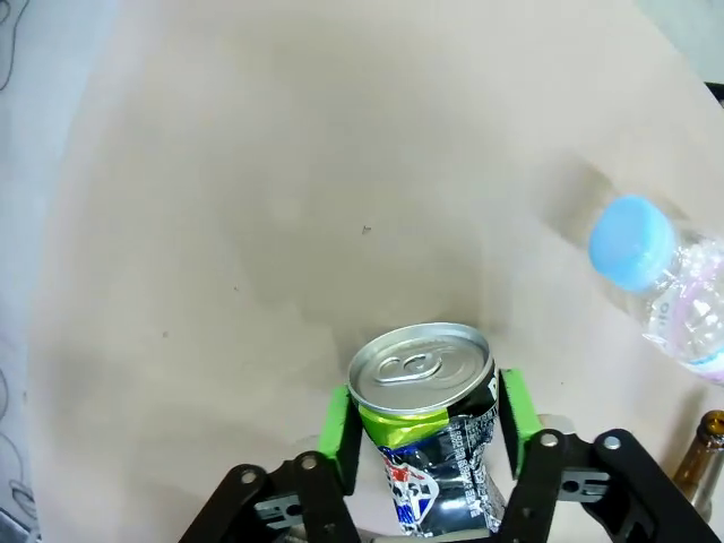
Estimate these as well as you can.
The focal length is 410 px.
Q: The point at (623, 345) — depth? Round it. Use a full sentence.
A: From where the picture was taken, the point at (623, 345) is about 7 inches away.
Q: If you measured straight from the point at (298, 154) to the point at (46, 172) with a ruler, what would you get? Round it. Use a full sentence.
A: The actual distance between the point at (298, 154) and the point at (46, 172) is close to 5 inches.
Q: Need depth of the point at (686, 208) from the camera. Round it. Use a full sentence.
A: The point at (686, 208) has a depth from the camera of 6 inches.
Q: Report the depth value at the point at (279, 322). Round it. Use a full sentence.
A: From the lens, the point at (279, 322) is about 6 inches away.
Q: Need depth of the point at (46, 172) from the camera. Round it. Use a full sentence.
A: Along the camera's viewing axis, the point at (46, 172) is 5 inches out.
